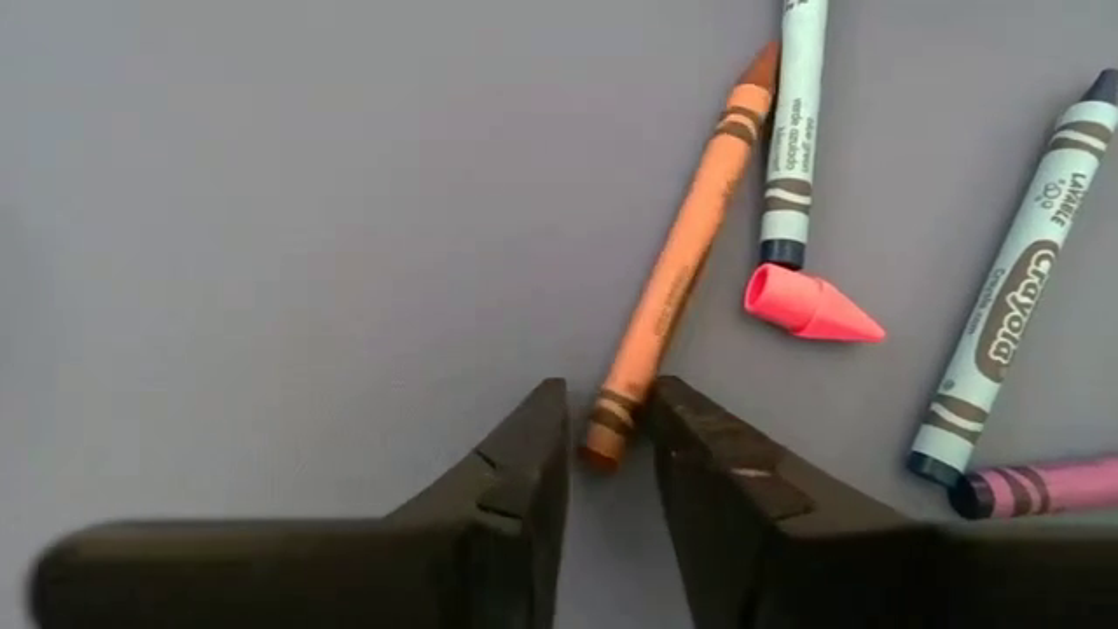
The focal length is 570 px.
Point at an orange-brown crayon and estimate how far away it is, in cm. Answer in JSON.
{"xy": [678, 262], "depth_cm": 10.7}
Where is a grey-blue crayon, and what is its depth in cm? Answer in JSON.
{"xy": [795, 130], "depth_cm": 10.9}
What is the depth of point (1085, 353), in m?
0.110
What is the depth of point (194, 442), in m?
0.113
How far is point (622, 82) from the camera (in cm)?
11.9
